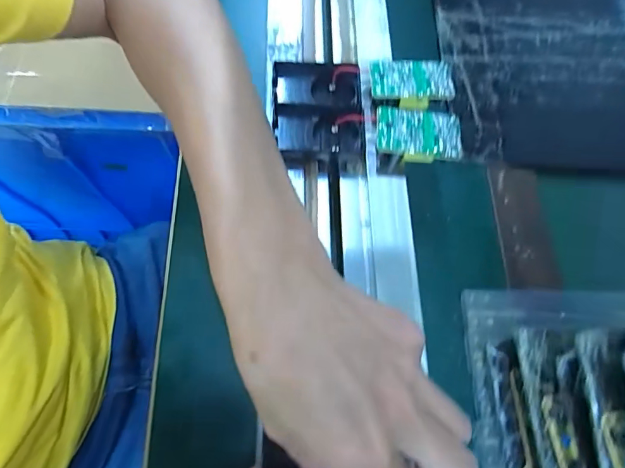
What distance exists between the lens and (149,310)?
48.6cm

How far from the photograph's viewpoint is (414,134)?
1.003 ft

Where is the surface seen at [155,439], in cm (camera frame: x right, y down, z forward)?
(-11.9, 15.5, 30.9)

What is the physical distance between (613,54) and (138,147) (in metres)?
0.54

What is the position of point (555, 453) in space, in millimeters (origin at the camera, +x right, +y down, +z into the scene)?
(158, 142, 266)

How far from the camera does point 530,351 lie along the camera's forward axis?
0.29 m

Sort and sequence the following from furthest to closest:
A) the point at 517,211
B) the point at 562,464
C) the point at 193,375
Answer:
1. the point at 517,211
2. the point at 193,375
3. the point at 562,464

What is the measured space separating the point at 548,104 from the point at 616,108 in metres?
0.08

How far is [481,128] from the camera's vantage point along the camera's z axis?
16.08 inches

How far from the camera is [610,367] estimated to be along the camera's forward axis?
0.24 meters

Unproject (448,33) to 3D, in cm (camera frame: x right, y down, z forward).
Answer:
(15.0, -22.2, 45.2)

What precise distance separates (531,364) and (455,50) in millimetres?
328

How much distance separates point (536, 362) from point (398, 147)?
0.18 meters

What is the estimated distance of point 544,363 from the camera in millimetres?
288

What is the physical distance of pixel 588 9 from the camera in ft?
1.55

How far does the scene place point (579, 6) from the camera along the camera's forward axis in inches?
18.45

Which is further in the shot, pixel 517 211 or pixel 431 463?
pixel 517 211

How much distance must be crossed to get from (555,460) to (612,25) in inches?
18.60

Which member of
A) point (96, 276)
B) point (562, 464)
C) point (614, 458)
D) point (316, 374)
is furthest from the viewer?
point (96, 276)

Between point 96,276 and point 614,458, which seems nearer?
point 614,458

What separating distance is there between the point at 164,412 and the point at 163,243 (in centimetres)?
22.8

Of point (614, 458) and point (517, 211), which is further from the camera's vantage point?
point (517, 211)

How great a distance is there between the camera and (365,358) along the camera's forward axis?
0.609 feet
